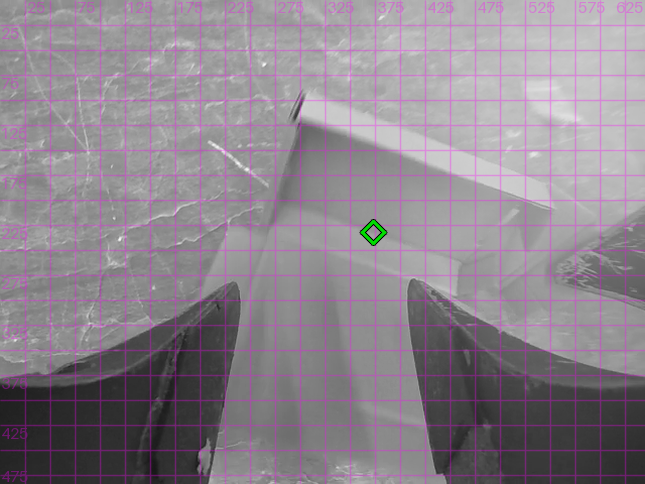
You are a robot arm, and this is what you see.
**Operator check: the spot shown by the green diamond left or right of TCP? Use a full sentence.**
To line up with the spot shown by the green diamond, the gripper must shift right.

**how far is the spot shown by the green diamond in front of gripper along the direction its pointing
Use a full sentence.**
The fingertips would draw even with the spot shown by the green diamond after a forward move of 7.1 cm.

